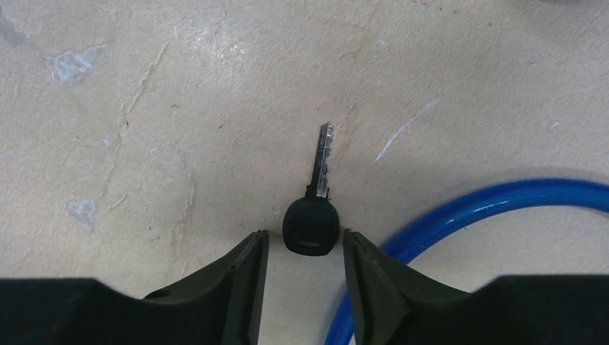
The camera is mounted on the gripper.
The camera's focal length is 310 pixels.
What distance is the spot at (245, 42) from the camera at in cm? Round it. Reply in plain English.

From where the picture was taken, the spot at (245, 42) is about 13 cm away.

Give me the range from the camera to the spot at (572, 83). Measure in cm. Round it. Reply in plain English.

From the viewpoint of this photo, the spot at (572, 83) is 13 cm away.

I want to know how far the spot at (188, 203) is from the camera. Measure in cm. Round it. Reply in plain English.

From the viewpoint of this photo, the spot at (188, 203) is 15 cm away.

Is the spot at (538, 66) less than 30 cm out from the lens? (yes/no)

yes

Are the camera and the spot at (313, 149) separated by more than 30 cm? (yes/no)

no

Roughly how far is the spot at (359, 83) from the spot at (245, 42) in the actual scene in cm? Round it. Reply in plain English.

Straight-line distance, the spot at (359, 83) to the spot at (245, 42): 5 cm.

